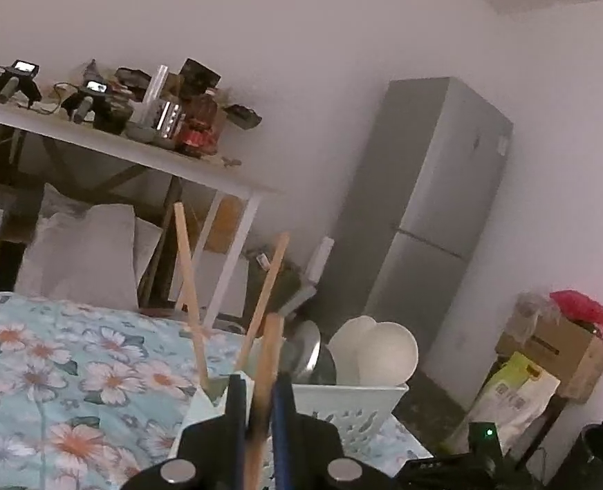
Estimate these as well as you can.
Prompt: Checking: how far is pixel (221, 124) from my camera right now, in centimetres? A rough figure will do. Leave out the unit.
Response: 204

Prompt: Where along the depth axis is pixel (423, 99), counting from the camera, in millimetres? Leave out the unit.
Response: 2190

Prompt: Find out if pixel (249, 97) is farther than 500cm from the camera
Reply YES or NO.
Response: NO

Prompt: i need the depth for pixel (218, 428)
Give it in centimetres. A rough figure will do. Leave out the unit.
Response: 9

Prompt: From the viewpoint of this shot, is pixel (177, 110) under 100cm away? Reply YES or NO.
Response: NO

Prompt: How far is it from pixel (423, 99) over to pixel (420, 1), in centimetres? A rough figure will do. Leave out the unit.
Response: 91

